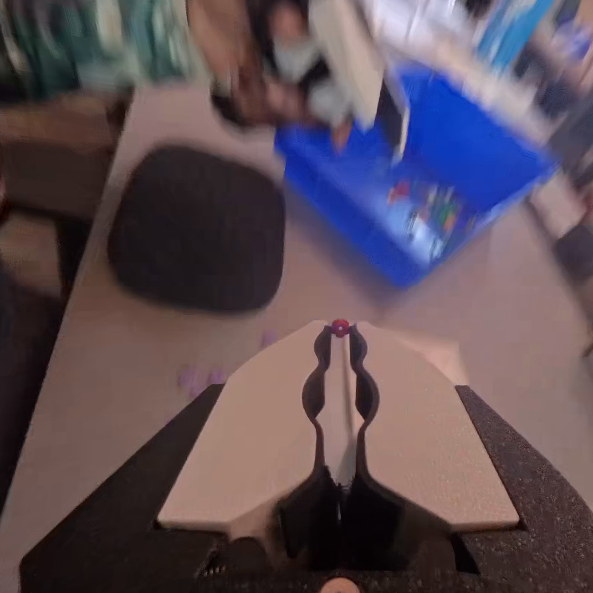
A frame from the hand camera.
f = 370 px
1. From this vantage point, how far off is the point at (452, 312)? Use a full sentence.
Looking through the camera, the point at (452, 312) is about 0.377 m away.
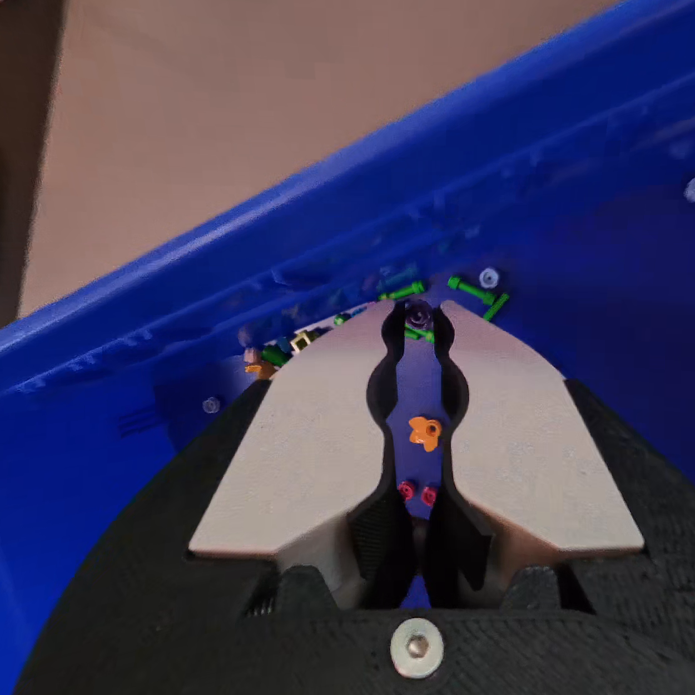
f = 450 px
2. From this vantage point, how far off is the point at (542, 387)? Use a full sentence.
Looking through the camera, the point at (542, 387) is about 0.087 m away.
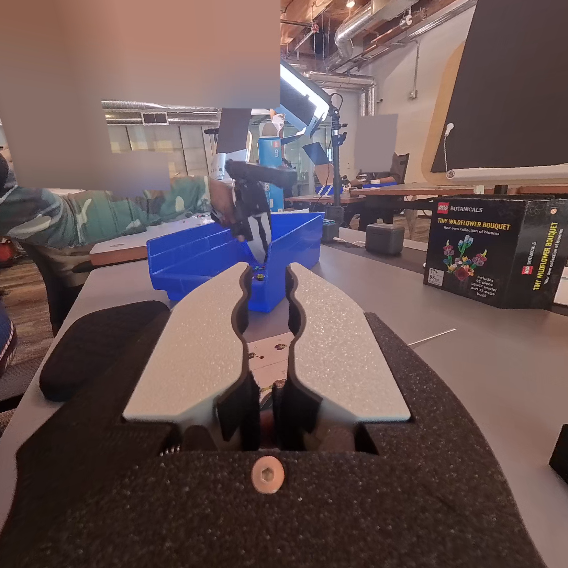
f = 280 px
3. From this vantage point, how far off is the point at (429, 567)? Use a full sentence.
Looking through the camera, the point at (429, 567) is about 0.041 m away.
